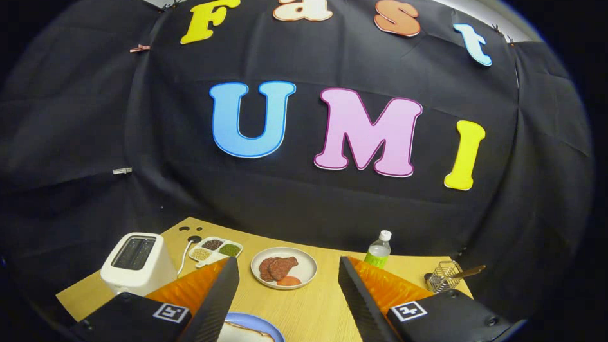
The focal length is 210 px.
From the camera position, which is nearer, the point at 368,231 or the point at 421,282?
the point at 421,282

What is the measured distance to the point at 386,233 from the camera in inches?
18.83

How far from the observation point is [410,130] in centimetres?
64.2

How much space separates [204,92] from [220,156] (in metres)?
0.319

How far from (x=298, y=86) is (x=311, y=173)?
35.2cm

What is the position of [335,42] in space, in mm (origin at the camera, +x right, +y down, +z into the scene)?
(122, -535, 626)

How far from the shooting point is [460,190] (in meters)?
0.651

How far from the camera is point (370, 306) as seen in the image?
79 millimetres

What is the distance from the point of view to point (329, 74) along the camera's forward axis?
2.144ft

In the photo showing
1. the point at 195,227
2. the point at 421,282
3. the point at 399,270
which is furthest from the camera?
the point at 195,227

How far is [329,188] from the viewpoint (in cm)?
72.1

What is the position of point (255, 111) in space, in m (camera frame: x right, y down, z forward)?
(-0.170, -0.246, 0.714)

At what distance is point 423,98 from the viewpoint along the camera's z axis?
2.020 feet

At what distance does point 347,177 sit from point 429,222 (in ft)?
1.284

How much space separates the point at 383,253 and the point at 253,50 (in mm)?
894

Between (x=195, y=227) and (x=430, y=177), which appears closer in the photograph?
(x=430, y=177)

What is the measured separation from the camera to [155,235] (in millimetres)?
408
